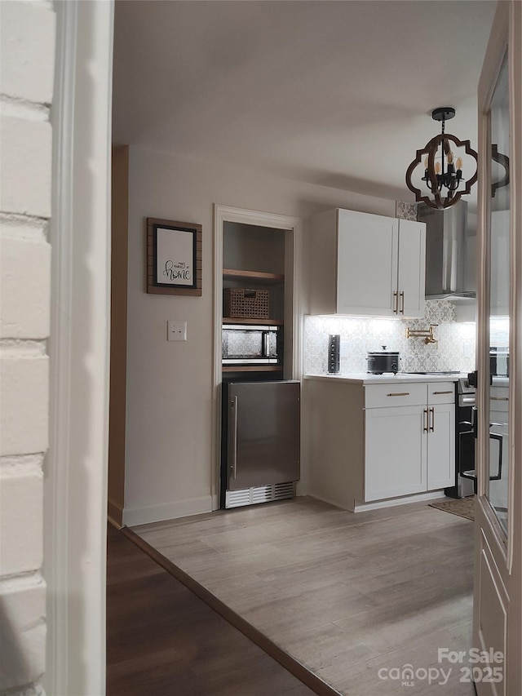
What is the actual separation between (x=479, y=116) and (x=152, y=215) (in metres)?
2.45

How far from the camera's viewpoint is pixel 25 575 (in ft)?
1.48

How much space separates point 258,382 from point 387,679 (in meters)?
2.41

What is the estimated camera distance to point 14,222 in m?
0.45

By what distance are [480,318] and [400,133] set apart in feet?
6.86

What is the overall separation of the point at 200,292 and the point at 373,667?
8.56 ft

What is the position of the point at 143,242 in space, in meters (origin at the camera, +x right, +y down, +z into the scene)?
(-0.78, -0.70, 3.80)

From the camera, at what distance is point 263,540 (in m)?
3.48

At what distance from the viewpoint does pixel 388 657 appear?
2.14 m

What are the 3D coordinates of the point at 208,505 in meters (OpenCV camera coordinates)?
(-0.38, 1.12, 4.07)

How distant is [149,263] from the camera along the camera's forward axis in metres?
3.80

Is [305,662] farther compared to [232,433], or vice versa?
[232,433]

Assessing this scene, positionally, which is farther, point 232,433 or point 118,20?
point 232,433

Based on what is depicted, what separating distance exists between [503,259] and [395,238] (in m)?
3.28

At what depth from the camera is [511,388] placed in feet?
4.10

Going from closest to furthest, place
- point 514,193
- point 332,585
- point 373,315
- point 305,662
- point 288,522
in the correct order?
point 514,193
point 305,662
point 332,585
point 288,522
point 373,315

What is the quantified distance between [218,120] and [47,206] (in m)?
3.13

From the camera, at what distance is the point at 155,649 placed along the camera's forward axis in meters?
2.22

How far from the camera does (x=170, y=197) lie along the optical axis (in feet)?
12.9

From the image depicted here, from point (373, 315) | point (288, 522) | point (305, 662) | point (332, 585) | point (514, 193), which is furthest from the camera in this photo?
point (373, 315)

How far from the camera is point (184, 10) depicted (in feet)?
7.39

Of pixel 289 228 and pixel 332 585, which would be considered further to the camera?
pixel 289 228

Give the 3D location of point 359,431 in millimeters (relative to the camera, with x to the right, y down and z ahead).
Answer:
(708, 599, 4105)
